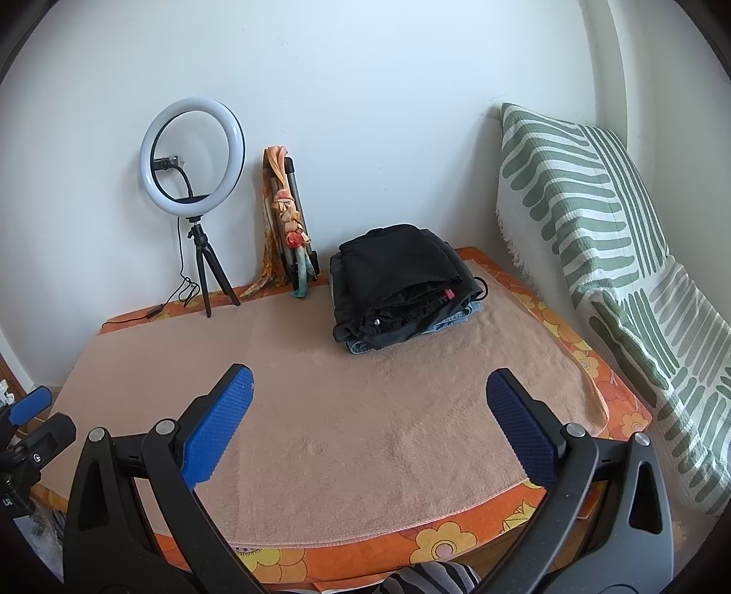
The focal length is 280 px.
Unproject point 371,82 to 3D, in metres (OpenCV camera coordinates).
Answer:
(0.008, -0.464, 0.511)

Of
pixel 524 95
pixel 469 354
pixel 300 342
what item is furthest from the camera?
pixel 524 95

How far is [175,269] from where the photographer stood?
0.629 metres

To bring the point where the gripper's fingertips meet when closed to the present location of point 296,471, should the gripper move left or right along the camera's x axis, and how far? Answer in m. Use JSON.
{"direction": "left", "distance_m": 0.087}

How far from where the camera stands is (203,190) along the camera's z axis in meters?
0.552

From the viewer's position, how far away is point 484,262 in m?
0.705

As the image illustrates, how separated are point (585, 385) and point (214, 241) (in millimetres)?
823

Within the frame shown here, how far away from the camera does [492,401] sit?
100 mm

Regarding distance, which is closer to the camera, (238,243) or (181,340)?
(181,340)

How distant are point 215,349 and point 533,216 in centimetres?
74.6

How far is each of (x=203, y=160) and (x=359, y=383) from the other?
574 millimetres

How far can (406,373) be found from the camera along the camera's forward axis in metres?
0.411

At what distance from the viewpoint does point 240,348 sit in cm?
48.6

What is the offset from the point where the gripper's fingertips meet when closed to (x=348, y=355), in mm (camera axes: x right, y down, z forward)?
(-32, 72, 328)

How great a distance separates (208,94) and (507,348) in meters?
0.791

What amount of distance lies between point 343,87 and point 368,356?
560mm

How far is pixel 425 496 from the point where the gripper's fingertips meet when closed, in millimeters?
233

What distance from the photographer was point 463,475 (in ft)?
0.849

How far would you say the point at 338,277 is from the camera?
20.08 inches

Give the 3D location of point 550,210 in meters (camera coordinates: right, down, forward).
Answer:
(0.406, -0.175, 0.515)

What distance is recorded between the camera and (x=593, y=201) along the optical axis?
18.99 inches

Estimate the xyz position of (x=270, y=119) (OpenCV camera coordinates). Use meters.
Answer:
(-0.213, -0.371, 0.513)

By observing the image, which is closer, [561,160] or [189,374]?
[189,374]

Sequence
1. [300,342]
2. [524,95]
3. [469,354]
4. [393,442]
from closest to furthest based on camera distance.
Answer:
[393,442] < [469,354] < [300,342] < [524,95]

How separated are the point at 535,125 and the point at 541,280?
382 mm

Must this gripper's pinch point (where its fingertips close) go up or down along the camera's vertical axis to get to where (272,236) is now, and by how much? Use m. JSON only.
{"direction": "up", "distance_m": 0.156}

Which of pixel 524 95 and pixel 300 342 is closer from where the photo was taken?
pixel 300 342
